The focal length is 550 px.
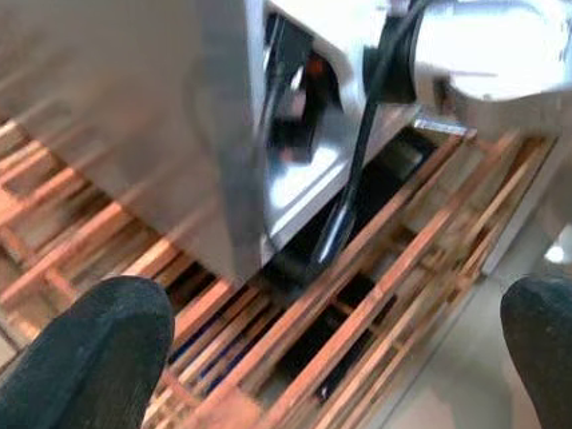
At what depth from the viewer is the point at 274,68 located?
24.2cm

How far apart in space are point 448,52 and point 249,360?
0.184m

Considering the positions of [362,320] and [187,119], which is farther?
[362,320]

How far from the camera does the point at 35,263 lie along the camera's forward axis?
331 mm

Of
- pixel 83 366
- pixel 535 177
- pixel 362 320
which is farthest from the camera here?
pixel 535 177

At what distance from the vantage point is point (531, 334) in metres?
0.091

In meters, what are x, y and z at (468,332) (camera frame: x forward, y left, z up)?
(0.933, -0.319, -0.206)

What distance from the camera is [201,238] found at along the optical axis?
0.310 metres

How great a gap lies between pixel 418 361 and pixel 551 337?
2.853 ft

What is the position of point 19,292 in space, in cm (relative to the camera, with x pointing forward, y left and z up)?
(31.9, 15.7, -4.6)

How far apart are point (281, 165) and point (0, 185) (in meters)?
0.186

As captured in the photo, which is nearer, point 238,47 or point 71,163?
point 238,47

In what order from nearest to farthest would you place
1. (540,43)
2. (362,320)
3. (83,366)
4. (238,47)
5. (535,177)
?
(83,366), (238,47), (540,43), (362,320), (535,177)

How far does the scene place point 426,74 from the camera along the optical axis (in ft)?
0.887

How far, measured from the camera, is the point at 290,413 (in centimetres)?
27.1

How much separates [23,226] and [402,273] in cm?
24.5

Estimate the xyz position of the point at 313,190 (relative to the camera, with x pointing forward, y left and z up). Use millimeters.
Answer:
(328, -17, 14)

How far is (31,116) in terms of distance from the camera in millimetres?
364

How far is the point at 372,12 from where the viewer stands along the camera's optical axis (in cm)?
27.1

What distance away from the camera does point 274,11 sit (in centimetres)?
24.1

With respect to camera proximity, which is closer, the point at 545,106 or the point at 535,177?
the point at 545,106

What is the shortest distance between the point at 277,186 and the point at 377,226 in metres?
0.105

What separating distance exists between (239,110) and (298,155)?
0.339ft
